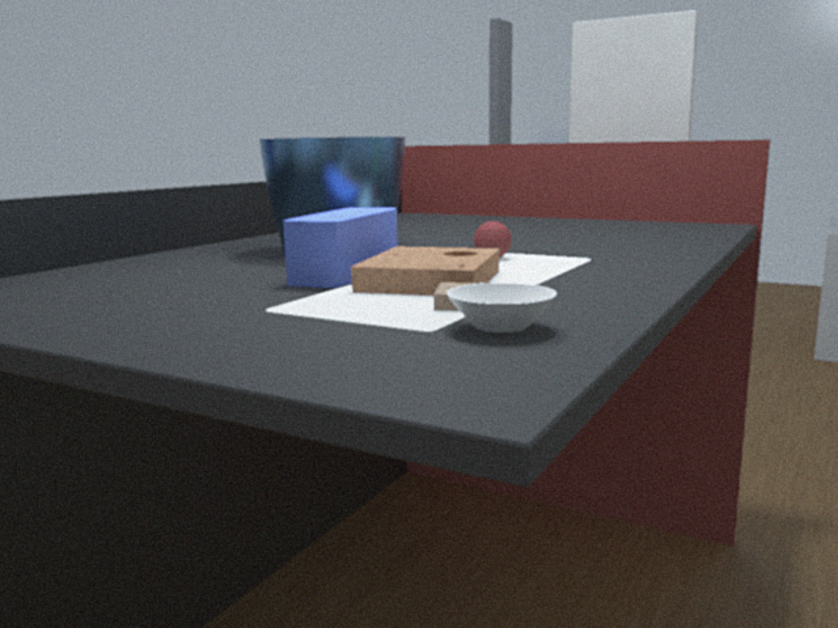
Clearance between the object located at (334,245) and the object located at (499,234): 4.6 in
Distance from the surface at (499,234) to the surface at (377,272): 11.3 in
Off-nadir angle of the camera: 77 degrees
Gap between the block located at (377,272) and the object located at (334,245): 0.6 in
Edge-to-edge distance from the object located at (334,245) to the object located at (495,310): 8.9 in
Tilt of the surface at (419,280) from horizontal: 90 degrees
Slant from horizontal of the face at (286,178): 82 degrees
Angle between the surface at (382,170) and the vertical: 7 degrees
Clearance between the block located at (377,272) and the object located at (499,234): 3.3 in
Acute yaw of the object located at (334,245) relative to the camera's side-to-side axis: 70 degrees
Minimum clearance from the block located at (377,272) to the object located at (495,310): 3.4 in
